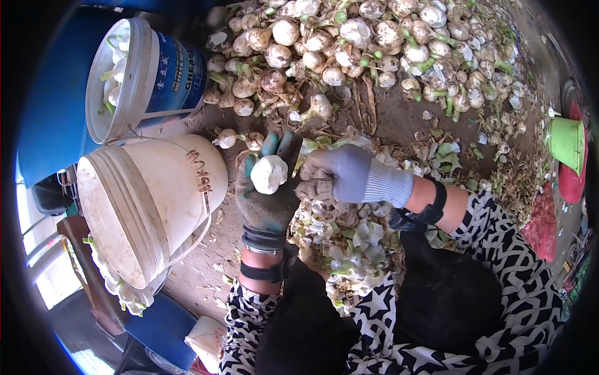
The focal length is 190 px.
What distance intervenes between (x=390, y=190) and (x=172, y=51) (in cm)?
49.1

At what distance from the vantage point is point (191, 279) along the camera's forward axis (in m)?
0.73

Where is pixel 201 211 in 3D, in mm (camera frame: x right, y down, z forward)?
(-254, 64, 403)

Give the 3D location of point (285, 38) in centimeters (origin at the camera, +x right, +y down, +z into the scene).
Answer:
(-4.7, -29.4, 30.4)

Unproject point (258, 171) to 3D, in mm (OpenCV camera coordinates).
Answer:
(-66, -17, 248)

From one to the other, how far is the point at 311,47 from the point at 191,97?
0.32m

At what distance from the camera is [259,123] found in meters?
0.47

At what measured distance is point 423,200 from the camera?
22.5 cm

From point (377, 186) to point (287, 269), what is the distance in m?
0.23

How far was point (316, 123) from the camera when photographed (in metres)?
0.46

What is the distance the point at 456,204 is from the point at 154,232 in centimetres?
46.7

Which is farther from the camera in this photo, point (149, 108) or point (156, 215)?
point (149, 108)

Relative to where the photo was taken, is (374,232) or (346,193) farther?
(374,232)

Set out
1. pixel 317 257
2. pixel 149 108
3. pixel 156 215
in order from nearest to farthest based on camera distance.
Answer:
pixel 156 215 → pixel 149 108 → pixel 317 257

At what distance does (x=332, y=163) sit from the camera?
24.1cm

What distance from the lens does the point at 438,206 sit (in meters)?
0.22

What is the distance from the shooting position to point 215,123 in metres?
0.48

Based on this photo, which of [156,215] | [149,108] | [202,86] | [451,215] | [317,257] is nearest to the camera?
[451,215]

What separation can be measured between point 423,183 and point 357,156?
0.10 m

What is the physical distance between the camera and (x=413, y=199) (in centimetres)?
22.6

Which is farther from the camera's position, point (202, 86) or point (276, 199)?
point (202, 86)

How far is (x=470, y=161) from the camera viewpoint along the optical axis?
435 mm

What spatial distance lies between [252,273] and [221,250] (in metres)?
0.44
